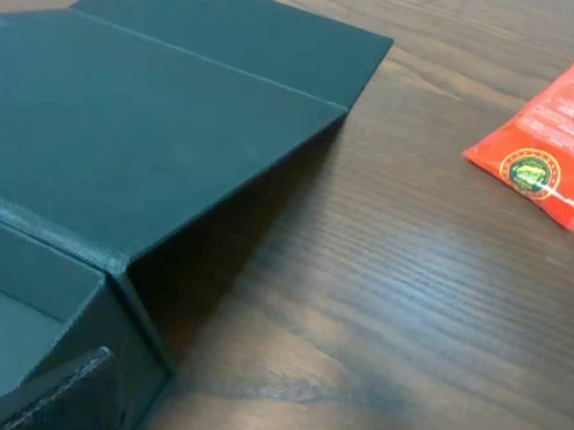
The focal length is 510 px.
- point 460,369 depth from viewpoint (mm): 204
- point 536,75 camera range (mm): 307
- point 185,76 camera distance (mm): 280
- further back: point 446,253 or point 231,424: point 446,253
